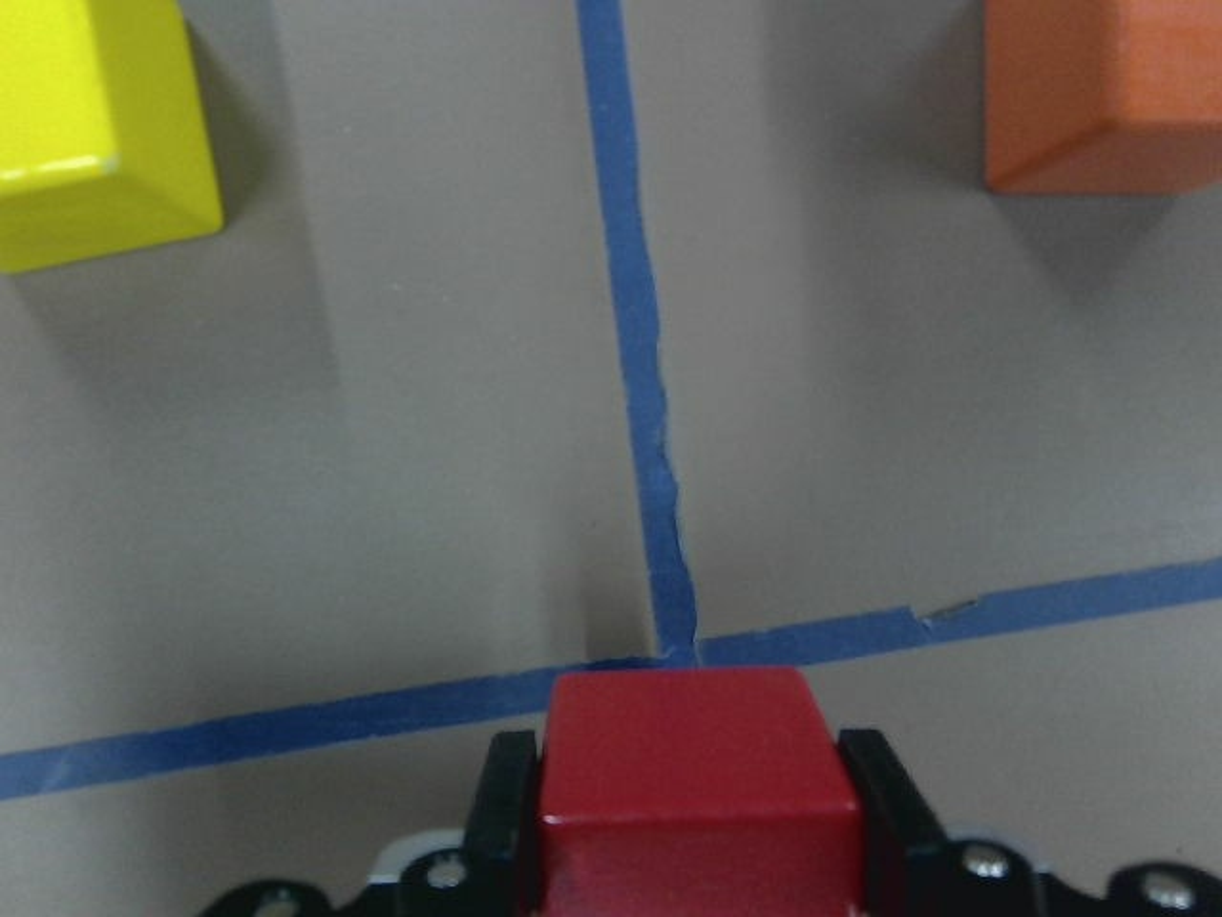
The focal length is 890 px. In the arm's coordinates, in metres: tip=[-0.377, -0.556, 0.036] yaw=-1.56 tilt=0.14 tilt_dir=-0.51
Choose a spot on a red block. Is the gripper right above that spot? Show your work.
Red block: pixel (692, 782)
Going straight down, the gripper lands at: (684, 779)
Error right in the image ≈ -0.002 m
Error up in the image ≈ 0.007 m
Image right, in the arm's axes = (cos(yaw), sin(yaw)) = (cos(-1.56), sin(-1.56)) = (0.011, -1.000)
Image up, in the arm's axes = (-sin(yaw), cos(yaw)) = (1.000, 0.011)
Move = error right * image right + error up * image up = -0.002 * (0.011, -1.000) + 0.007 * (1.000, 0.011) = (0.007, 0.002) m
Target = tip + move = (-0.377, -0.556) + (0.007, 0.002) = (-0.370, -0.554) m
Length of the move = sqrt(0.007^2 + 0.002^2) = 0.007 m
Lined up (within 0.02 m)? 0.007 < 0.02, so yes
